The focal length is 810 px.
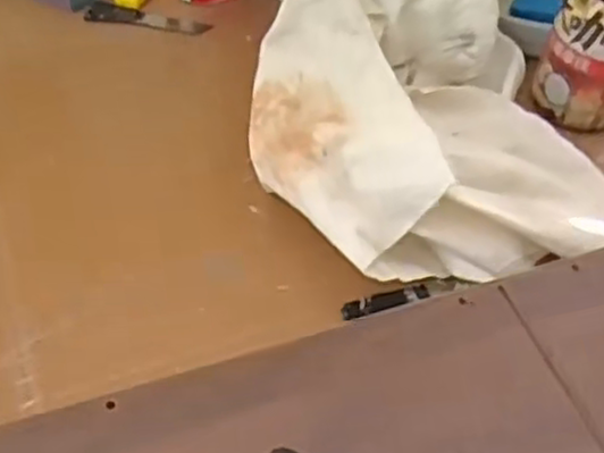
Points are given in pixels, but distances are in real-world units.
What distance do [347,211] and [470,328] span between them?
11.4 cm

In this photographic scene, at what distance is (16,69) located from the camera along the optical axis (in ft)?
2.073

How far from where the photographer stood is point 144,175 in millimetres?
551

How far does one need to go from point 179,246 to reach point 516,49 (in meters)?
0.298

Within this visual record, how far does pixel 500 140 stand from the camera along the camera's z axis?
56.0 centimetres

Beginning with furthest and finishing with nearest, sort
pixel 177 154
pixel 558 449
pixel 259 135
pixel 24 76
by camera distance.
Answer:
pixel 24 76 → pixel 177 154 → pixel 259 135 → pixel 558 449

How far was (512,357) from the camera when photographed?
1.252 feet

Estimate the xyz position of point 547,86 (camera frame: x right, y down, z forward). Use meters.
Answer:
(0.176, -0.101, 0.592)

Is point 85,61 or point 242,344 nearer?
point 242,344

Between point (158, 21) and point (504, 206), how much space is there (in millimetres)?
349

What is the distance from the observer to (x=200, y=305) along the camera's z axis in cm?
48.6

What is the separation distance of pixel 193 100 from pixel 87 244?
0.513 ft

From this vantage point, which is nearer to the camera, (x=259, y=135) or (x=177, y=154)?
(x=259, y=135)

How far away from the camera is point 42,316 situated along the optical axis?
0.480m

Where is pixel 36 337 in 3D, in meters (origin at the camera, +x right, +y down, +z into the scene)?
(-0.157, 0.066, 0.471)

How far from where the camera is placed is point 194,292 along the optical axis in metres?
0.493

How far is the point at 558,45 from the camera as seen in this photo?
0.570m

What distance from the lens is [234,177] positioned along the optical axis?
554 mm

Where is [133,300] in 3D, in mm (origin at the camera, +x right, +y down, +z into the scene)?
(-102, 45, 486)

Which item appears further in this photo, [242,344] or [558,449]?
[242,344]

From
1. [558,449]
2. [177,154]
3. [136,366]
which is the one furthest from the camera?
[177,154]

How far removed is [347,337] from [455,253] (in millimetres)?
136

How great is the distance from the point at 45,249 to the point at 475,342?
27.9 centimetres
